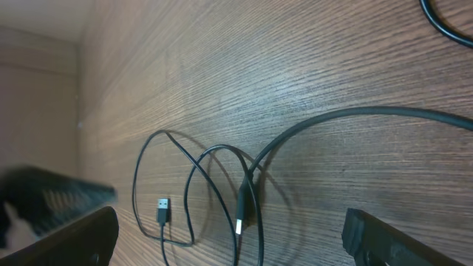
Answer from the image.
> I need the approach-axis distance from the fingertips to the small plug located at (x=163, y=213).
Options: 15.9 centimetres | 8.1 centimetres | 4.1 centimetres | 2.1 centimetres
15.9 centimetres
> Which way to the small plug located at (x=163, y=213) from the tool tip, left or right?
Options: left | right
left
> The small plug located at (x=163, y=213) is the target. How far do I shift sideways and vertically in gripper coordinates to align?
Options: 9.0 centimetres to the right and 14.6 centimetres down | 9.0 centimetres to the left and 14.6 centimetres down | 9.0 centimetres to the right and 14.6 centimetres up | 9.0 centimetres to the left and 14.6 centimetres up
9.0 centimetres to the left and 14.6 centimetres down
